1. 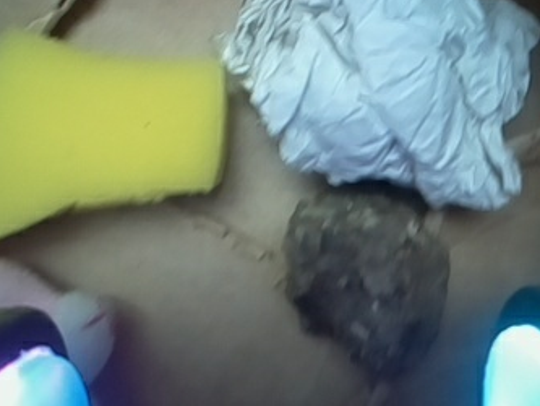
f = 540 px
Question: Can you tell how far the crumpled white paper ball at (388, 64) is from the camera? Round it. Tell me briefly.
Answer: 3 inches from the camera.

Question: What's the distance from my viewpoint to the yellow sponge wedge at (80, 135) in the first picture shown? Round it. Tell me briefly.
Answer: The depth is 4 inches.

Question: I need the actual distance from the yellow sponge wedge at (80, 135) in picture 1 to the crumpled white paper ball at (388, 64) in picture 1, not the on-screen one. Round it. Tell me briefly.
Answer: I'd say 2 inches.

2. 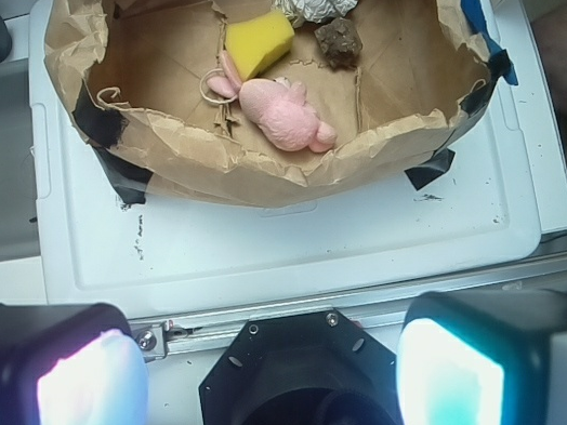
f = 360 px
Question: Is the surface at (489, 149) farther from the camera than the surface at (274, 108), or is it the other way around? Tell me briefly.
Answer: The surface at (489, 149).

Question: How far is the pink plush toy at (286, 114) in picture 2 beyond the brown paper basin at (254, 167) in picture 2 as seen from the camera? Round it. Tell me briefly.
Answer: It's 3 inches farther away.

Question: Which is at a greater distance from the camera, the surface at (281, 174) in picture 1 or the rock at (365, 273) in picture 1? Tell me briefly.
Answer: The surface at (281, 174) in picture 1 is further away.

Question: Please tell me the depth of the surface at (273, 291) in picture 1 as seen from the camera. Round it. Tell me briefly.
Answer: Roughly 5 inches.

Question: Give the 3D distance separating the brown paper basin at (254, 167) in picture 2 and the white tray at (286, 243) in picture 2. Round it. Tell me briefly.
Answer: They're about 5 inches apart.

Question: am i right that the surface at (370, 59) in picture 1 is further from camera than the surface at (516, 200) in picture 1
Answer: nope

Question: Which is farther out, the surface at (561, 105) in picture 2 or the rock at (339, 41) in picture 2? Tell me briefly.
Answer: The farther one is the surface at (561, 105) in picture 2.

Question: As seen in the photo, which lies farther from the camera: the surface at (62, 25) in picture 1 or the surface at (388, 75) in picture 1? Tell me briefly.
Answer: The surface at (62, 25) in picture 1 sits farther back.

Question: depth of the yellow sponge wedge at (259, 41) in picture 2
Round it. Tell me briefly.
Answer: It's roughly 10 inches from the lens.

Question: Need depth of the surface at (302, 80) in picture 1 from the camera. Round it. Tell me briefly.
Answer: Somewhere near 3 inches.

